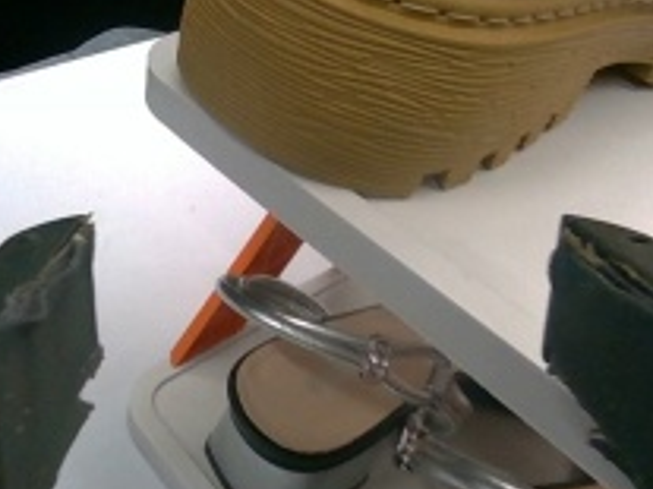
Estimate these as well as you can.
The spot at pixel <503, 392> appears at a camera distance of 13.0 cm.
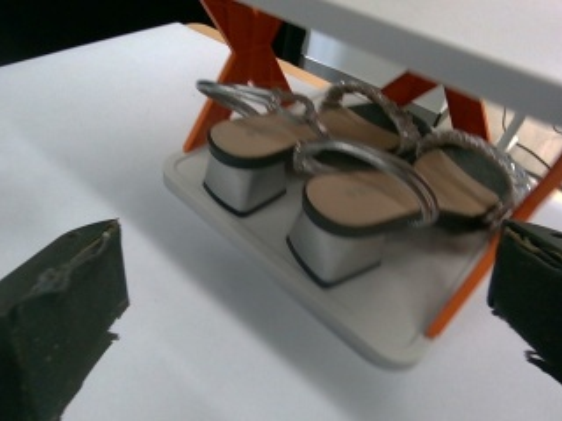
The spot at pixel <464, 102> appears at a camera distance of 35.5 cm.
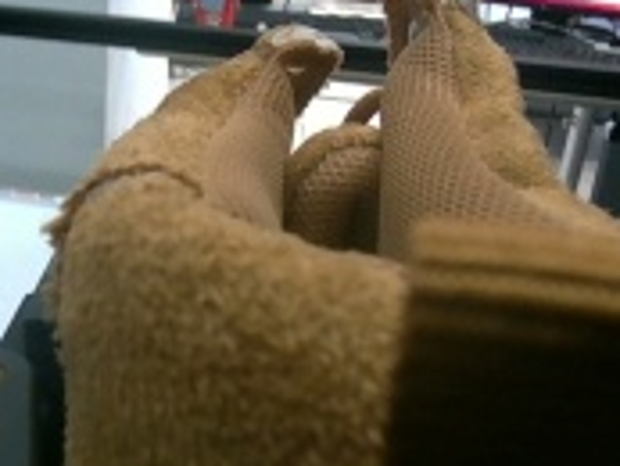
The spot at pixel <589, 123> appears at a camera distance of 167.2 cm.
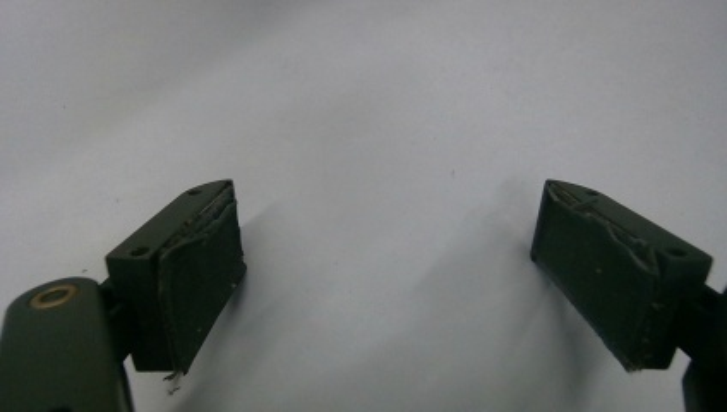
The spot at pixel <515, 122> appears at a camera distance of 12.3 cm.
